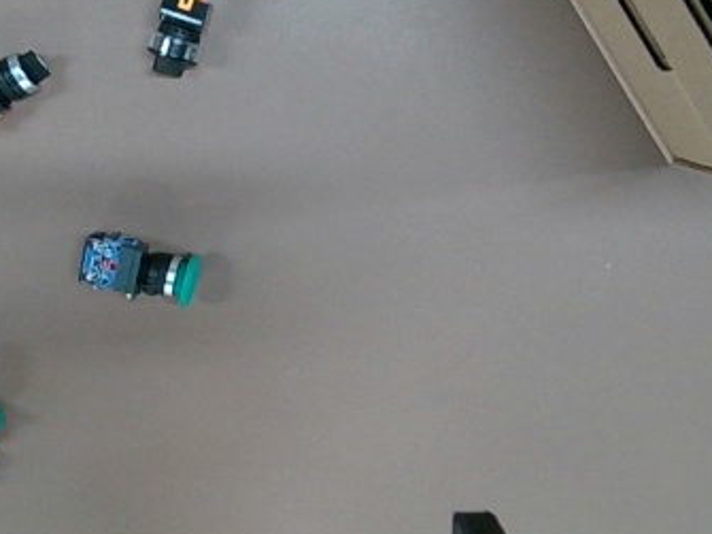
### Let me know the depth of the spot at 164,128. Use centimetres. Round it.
55 centimetres

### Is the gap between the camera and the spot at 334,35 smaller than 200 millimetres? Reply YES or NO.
NO

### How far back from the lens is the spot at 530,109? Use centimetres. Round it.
57 centimetres

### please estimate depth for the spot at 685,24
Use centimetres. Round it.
43 centimetres

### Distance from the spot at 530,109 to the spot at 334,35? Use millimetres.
142 millimetres

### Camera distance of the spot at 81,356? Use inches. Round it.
23 inches

